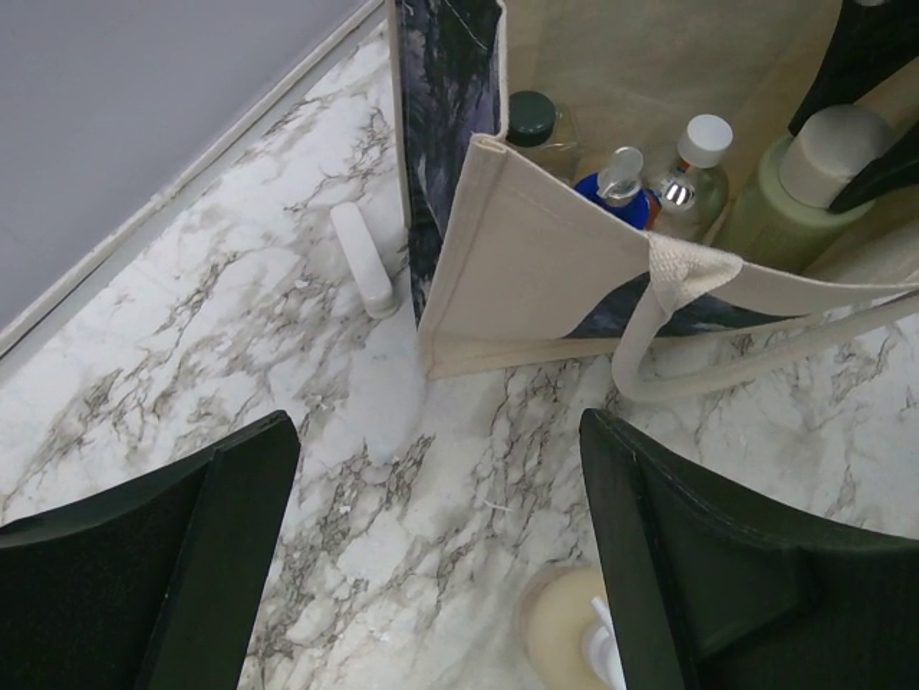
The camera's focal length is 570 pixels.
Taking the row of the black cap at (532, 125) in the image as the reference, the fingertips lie below it.
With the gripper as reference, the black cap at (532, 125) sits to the right.
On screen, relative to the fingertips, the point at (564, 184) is higher.
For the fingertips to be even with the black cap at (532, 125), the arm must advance 0.256 m.
